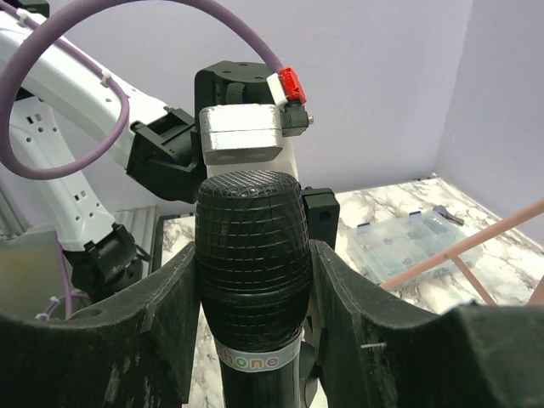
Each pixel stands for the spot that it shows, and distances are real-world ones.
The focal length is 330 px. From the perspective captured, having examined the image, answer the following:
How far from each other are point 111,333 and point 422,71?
869 millimetres

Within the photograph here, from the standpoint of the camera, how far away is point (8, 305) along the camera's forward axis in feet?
1.82

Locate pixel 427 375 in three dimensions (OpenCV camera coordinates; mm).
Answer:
(19, 21, 41)

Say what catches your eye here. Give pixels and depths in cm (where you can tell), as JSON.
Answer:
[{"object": "black microphone", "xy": [251, 239], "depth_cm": 10.4}, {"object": "clear plastic compartment box", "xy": [408, 246]}]

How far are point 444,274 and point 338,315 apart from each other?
0.58m

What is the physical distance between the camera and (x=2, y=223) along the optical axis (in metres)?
0.70

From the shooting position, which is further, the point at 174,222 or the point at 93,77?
the point at 174,222

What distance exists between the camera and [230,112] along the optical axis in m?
0.17

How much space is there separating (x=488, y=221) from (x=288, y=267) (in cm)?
75.3

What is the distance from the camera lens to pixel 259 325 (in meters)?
0.11

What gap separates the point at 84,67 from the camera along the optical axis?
31.4 cm

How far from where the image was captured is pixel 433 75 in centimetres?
77.9

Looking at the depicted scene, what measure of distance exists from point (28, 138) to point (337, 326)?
43.2cm

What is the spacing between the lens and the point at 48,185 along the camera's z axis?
1.350 ft

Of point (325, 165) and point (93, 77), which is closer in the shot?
point (93, 77)

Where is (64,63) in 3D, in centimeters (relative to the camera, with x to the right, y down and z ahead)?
(-19.5, -13.3, 30.5)

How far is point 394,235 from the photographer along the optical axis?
0.62 m

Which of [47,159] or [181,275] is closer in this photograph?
[181,275]
